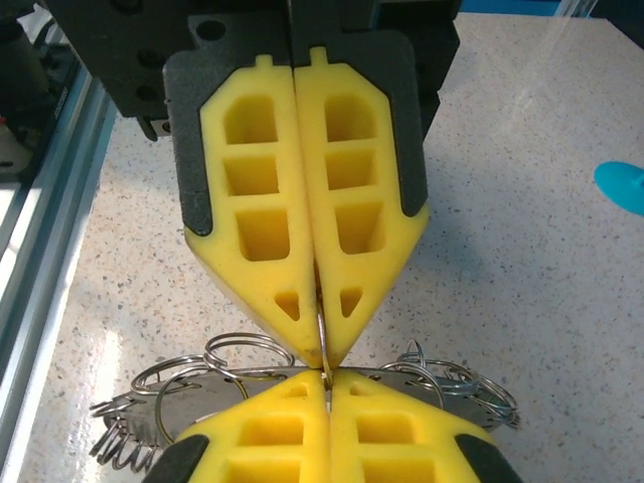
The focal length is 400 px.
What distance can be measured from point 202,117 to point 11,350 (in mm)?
240

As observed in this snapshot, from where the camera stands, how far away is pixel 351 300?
8.4 centimetres

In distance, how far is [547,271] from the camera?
0.31m

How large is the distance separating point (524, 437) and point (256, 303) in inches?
8.92

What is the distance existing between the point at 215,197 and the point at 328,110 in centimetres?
3.1

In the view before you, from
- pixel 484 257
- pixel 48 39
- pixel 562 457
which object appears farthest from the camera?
pixel 48 39

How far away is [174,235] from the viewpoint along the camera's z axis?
293 mm

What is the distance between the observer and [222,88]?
82 millimetres

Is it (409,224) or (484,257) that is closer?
(409,224)

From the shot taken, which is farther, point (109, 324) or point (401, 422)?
point (109, 324)

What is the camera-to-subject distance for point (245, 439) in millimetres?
68

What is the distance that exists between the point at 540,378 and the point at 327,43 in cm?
25.7

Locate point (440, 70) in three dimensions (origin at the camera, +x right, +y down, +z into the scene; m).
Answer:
(0.037, -0.055, 0.123)

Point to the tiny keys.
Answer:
(113, 431)

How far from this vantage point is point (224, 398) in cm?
16.1

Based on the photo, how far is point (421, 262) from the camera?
0.991ft

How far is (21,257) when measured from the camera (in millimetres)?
272

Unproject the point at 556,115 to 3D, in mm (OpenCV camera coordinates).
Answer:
(267, -149, 446)

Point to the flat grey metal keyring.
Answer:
(201,400)
